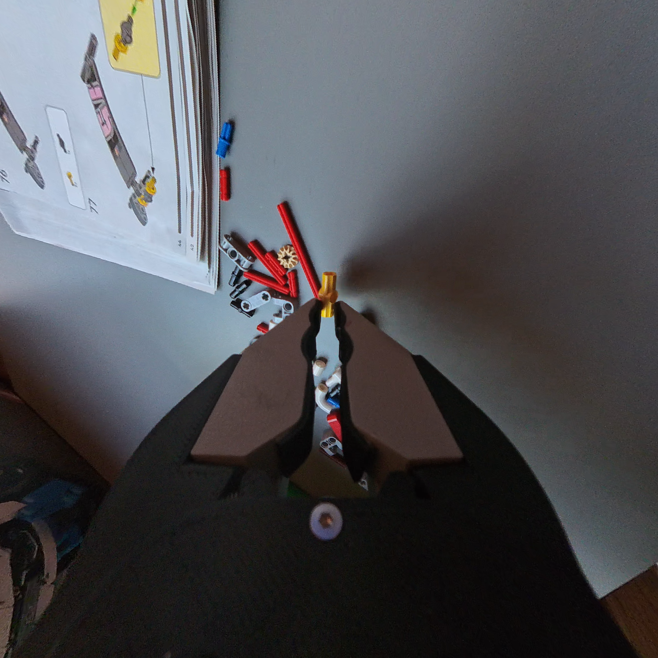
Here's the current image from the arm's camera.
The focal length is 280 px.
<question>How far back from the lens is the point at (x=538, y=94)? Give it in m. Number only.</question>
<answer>0.106</answer>
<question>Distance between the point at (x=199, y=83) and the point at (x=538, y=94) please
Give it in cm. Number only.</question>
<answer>14.7</answer>
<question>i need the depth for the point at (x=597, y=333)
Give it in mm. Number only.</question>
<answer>131</answer>
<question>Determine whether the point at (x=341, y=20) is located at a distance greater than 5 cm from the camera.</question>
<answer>yes</answer>
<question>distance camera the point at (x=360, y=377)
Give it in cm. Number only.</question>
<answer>8.6</answer>
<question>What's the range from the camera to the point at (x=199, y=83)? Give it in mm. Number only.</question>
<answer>131</answer>
